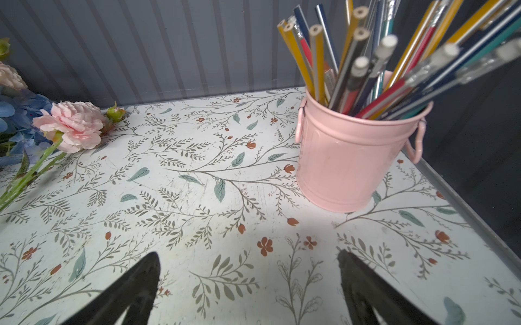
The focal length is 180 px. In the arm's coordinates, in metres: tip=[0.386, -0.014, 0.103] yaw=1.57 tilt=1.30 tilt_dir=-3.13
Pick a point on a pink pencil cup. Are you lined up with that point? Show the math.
Pink pencil cup: pixel (350, 148)
Spot straight below the gripper: (255, 305)
Offset right in the picture: about 0.082 m
Offset up in the picture: about 0.077 m
Picture right, in the arm's axes = (cos(yaw), sin(yaw)) = (cos(1.57), sin(1.57)) = (0.001, 1.000)
Picture up, in the arm's axes = (-sin(yaw), cos(yaw)) = (-1.000, 0.001)
Move = offset right * picture right + offset up * picture up = 0.082 * (0.001, 1.000) + 0.077 * (-1.000, 0.001) = (-0.077, 0.082) m
Goal = tip + move = (0.386, -0.014) + (-0.077, 0.082) = (0.309, 0.068) m
Length of the move = sqrt((-0.077)^2 + 0.082^2) = 0.112 m
Lined up (within 0.02 m)? 0.112 >= 0.02, so no
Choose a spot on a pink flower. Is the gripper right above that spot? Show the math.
Pink flower: pixel (76, 119)
Spot straight below the gripper: (255, 305)
Offset right in the picture: about -0.249 m
Offset up in the picture: about 0.197 m
Picture right, in the arm's axes = (cos(yaw), sin(yaw)) = (cos(1.57), sin(1.57)) = (0.001, 1.000)
Picture up, in the arm's axes = (-sin(yaw), cos(yaw)) = (-1.000, 0.001)
Move = offset right * picture right + offset up * picture up = -0.249 * (0.001, 1.000) + 0.197 * (-1.000, 0.001) = (-0.197, -0.249) m
Goal = tip + move = (0.386, -0.014) + (-0.197, -0.249) = (0.189, -0.263) m
Length of the move = sqrt((-0.197)^2 + (-0.249)^2) = 0.318 m
Lined up (within 0.02 m)? 0.318 >= 0.02, so no
